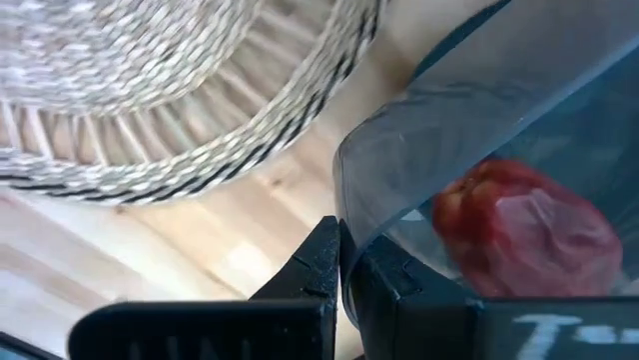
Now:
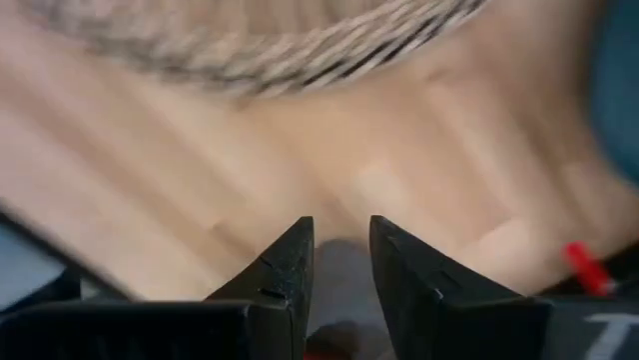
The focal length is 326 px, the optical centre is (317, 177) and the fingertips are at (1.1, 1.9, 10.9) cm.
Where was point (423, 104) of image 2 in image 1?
[270, 203]
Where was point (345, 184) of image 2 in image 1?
[219, 263]
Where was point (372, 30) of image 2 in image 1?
[213, 157]
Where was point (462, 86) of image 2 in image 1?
[299, 189]
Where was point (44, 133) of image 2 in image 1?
out of view
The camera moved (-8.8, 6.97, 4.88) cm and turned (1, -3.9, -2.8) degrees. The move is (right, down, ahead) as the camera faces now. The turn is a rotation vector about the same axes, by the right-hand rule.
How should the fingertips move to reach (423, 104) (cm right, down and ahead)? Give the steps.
Same point in image 1: (270, 203)
Lens distortion: small
With the camera's turn undone = (270, 203) rotated by (-1, 3.9, 2.8) degrees = (291, 207)
Shift in x = 291 − 423 = -132 px
Pixels from centre = 291 − 317 = -26 px
Depth = (focal length × move right − pixels from centre × move ahead) / shift = (326 × (-8.8) − (-26) × 4.88) / (-132) = (-2868.8 − (-126.88)) / (-132) = -2741.92 / (-132) = 20.8 cm
Right of the camera = (x − centre x) × depth / focal length = (423 − 317) × 20.8 / 326 = 6.8 cm
Down from the camera = (y − centre y) × depth / focal length = (104 − 177) × 20.8 / 326 = -4.7 cm
From the fingertips = (right, down, depth) − fingertips = (6.8, -4.7, 20.8) − (1.1, 1.9, 10.9) = (5.7, -6.6, 9.9) cm
Between the fingers? no
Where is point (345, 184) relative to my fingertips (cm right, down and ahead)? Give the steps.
Same point in image 1: (219, 263)
Lens distortion: small
With the camera's turn undone = (219, 263) rotated by (-1, 3.9, 2.8) degrees = (238, 263)
Shift in x = 238 − 345 = -107 px
Pixels from centre = 238 − 317 = -79 px
Depth = (focal length × move right − pixels from centre × move ahead) / shift = (326 × (-8.8) − (-79) × 4.88) / (-107) = (-2868.8 − (-385.52)) / (-107) = -2483.28 / (-107) = 23.2 cm
Right of the camera = (x − centre x) × depth / focal length = (345 − 317) × 23.2 / 326 = 2.0 cm
Down from the camera = (y − centre y) × depth / focal length = (184 − 177) × 23.2 / 326 = 0.5 cm
From the fingertips = (right, down, depth) − fingertips = (2.0, 0.5, 23.2) − (1.1, 1.9, 10.9) = (0.9, -1.4, 12.3) cm
Between the fingers? no
